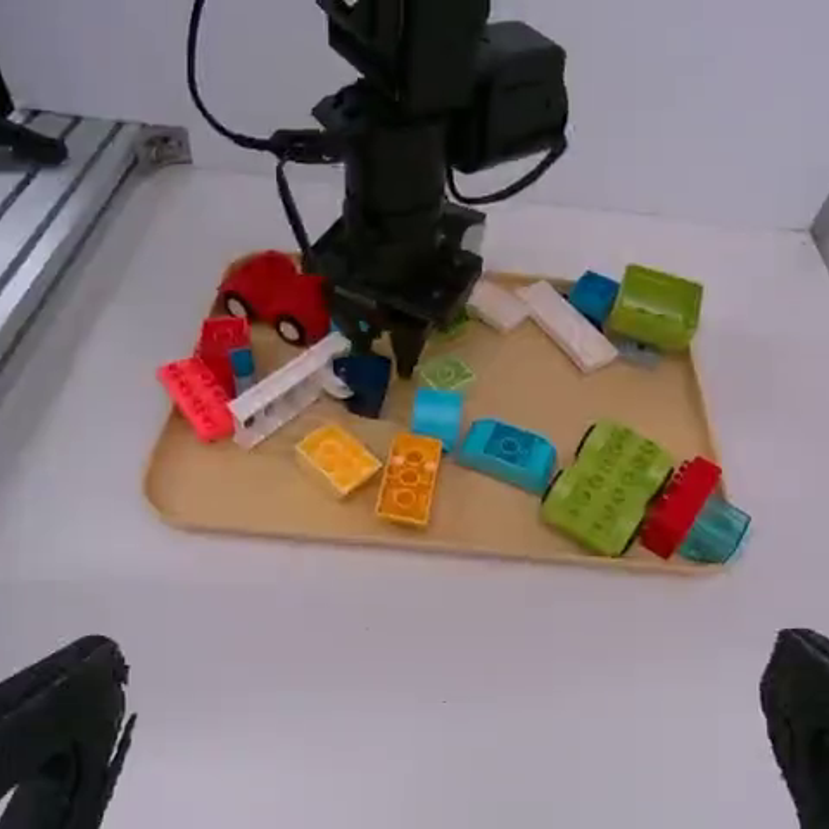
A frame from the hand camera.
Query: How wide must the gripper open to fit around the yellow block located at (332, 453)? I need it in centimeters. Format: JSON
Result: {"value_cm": 3.3}
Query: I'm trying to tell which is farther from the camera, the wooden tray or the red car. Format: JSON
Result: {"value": "red car"}
